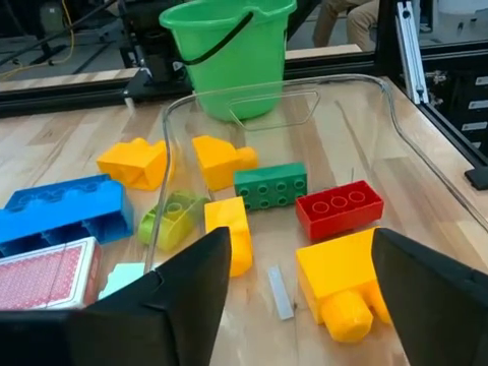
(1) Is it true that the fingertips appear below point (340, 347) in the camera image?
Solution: No.
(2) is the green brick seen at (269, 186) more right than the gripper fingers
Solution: No.
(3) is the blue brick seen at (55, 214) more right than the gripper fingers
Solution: No.
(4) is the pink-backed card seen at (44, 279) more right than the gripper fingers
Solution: No.
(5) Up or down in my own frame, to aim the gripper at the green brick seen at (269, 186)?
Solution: Down.
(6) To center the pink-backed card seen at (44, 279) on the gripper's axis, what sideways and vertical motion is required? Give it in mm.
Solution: 181 millimeters to the left and 91 millimeters down.
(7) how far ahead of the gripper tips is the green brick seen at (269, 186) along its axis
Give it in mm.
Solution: 172 millimeters.
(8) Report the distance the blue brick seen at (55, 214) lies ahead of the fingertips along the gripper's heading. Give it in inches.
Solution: 6.2 inches.
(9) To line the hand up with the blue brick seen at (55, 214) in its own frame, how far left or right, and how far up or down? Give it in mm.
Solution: 200 millimeters to the left and 63 millimeters down.
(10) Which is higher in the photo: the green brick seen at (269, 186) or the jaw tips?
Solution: The green brick seen at (269, 186).
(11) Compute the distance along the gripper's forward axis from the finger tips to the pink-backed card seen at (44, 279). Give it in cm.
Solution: 10.5 centimeters.
